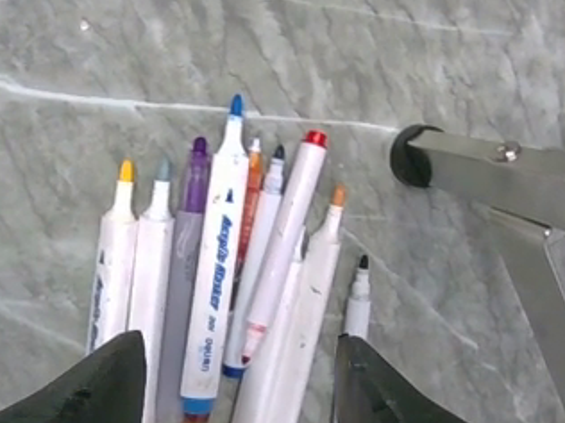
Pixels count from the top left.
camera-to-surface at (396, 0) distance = 10.1 inches
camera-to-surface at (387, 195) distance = 10.7 inches
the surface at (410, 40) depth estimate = 10.3 inches
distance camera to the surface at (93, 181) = 9.4 inches
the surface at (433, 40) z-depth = 10.4 inches
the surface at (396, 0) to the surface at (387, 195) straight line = 2.8 inches
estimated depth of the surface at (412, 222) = 10.9 inches
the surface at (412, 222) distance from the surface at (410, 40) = 2.7 inches
